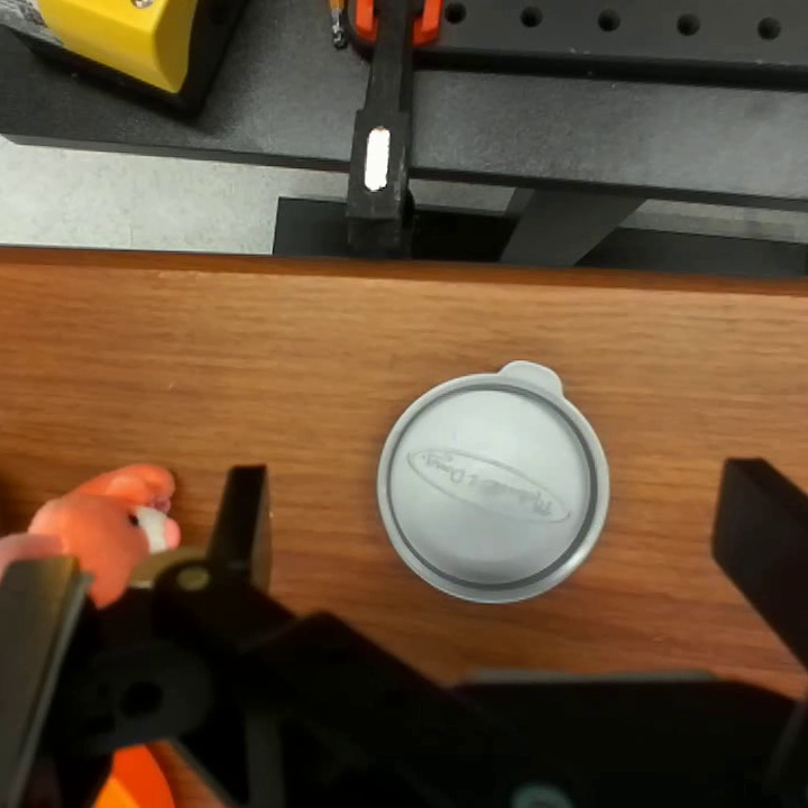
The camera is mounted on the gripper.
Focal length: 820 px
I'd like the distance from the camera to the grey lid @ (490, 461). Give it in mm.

About 251 mm from the camera.

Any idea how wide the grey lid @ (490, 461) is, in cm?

The grey lid @ (490, 461): about 7 cm.

